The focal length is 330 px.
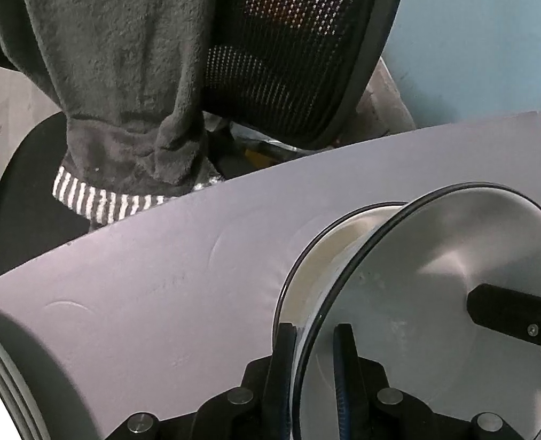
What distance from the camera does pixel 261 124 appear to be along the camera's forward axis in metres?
0.33

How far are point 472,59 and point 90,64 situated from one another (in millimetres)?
440

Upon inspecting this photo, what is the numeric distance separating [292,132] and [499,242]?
0.21 m

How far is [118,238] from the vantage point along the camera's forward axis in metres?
0.17

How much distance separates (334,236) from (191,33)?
19.8 centimetres

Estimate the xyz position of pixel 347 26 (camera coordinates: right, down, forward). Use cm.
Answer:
(3.9, -10.8, 15.5)

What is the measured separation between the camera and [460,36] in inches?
12.96

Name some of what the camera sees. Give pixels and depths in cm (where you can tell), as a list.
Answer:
- dark grey towel (112,20): 21.3 cm
- black mesh chair (308,20)

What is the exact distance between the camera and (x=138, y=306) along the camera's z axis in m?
0.17

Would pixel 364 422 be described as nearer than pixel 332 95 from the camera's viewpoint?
Yes

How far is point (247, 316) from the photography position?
17.2 centimetres

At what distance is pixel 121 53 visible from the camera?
24.7 centimetres

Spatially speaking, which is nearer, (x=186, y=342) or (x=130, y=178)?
(x=186, y=342)

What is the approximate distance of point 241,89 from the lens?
0.983ft

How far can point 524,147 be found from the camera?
20.4cm

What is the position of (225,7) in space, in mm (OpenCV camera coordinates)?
(-40, -162, 212)

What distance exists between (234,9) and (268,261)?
0.618ft

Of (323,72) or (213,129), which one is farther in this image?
(213,129)
